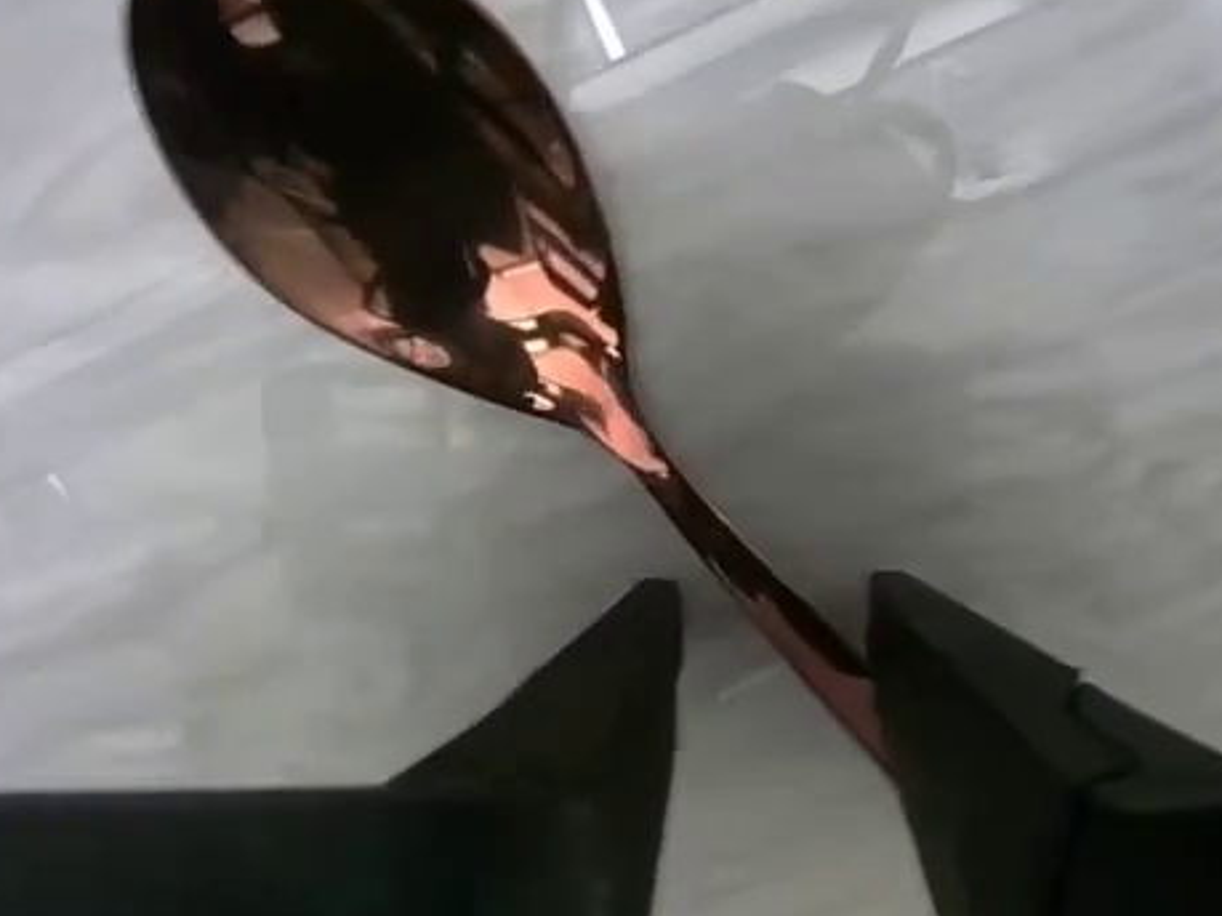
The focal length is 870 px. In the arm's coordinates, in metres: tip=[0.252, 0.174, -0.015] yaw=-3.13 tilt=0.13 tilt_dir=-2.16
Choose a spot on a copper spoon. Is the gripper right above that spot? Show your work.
Copper spoon: pixel (411, 201)
Going straight down, the gripper lands at: (773, 622)
Error right in the image ≈ -0.038 m
Error up in the image ≈ 0.051 m
Image right, in the arm's axes = (cos(yaw), sin(yaw)) = (cos(-3.13), sin(-3.13)) = (-1.000, -0.012)
Image up, in the arm's axes = (-sin(yaw), cos(yaw)) = (0.012, -1.000)
Move = error right × image right + error up × image up = -0.038 × (-1.000, -0.012) + 0.051 × (0.012, -1.000) = (0.039, -0.051) m
Target = tip + move = (0.252, 0.174) + (0.039, -0.051) = (0.291, 0.123) m
Length of the move = √(0.039² + (-0.051)²) = 0.064 m
Lined up (within 0.02 m)? 0.064 ≥ 0.02, so no
